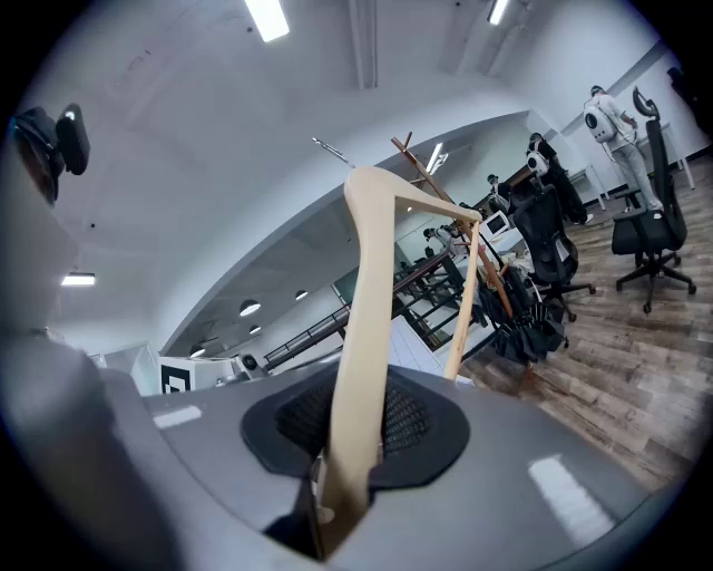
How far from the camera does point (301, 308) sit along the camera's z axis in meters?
7.039

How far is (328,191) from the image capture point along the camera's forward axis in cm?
154.8

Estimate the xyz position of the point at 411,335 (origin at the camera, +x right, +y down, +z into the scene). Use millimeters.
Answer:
(283, 302, 901)

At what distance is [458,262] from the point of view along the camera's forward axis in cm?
193.6

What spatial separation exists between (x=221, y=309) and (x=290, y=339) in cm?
319.6

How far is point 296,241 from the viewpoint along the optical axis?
186.90 inches

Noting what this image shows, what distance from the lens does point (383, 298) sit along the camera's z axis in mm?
104

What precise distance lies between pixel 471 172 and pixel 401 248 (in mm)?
3788

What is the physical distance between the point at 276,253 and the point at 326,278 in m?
2.860

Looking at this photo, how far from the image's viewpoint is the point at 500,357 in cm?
111.0

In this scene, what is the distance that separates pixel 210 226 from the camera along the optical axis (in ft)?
5.336

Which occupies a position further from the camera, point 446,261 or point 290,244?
point 290,244

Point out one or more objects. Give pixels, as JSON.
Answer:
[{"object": "wooden clothes hanger", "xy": [375, 279]}]

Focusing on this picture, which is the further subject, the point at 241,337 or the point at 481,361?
the point at 241,337

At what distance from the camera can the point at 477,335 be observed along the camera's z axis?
58.64 inches

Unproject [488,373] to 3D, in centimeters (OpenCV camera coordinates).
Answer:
(103.5, 74.6, 107.5)

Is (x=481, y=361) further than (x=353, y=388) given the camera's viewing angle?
Yes

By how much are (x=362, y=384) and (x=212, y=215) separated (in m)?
2.581
